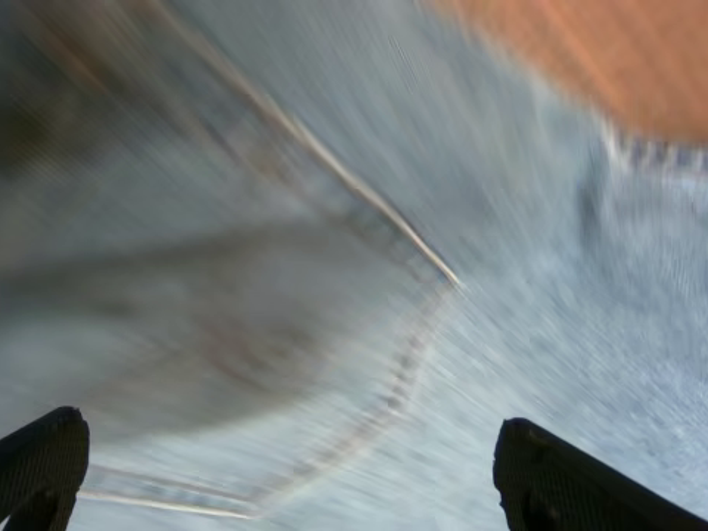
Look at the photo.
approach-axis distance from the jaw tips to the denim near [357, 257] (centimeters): 7.5
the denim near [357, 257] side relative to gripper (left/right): right
